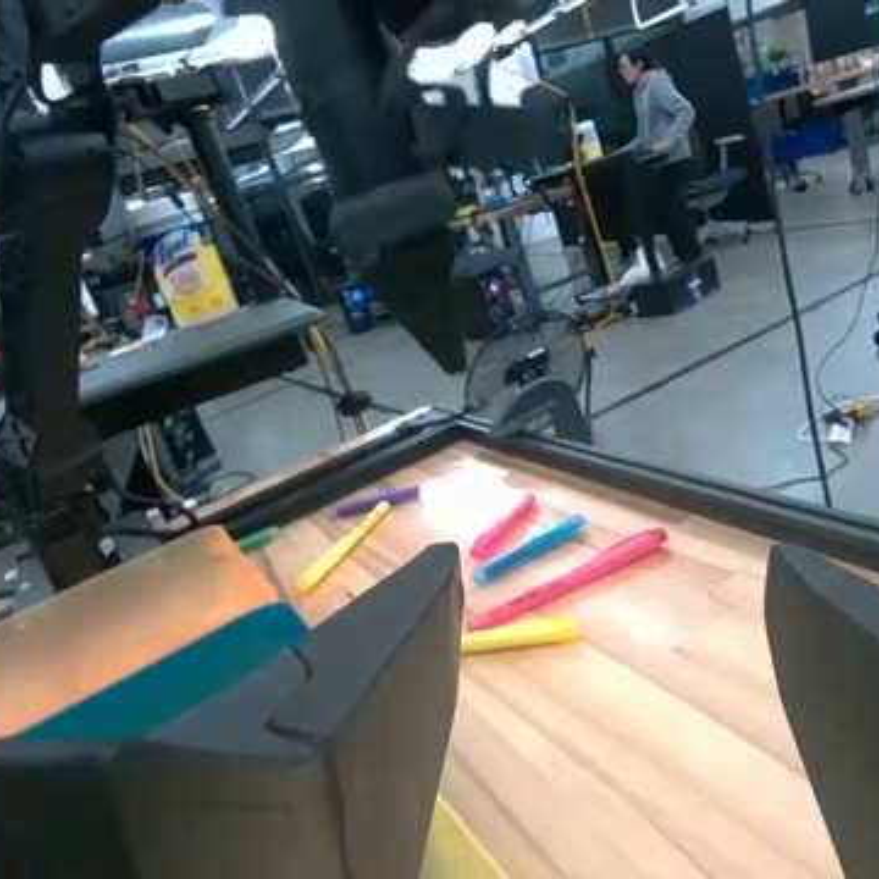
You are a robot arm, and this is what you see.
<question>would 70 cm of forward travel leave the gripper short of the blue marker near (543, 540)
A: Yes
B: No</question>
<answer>B</answer>
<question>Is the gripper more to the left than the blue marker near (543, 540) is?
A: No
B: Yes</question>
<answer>A</answer>
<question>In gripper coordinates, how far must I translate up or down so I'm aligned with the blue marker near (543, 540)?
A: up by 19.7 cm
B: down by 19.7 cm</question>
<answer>B</answer>
